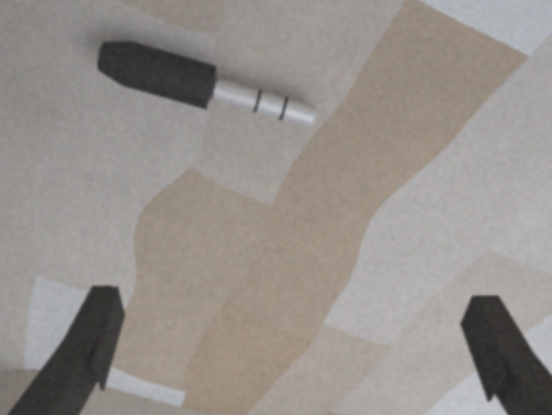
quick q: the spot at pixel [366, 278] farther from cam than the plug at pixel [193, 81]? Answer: Yes
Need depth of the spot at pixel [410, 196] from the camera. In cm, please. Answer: Approximately 16.9 cm
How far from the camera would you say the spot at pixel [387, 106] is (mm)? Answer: Approximately 150 mm
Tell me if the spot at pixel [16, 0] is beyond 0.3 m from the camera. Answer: No
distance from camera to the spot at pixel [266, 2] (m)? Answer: Approximately 0.133 m
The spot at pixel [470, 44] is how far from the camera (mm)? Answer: Approximately 138 mm
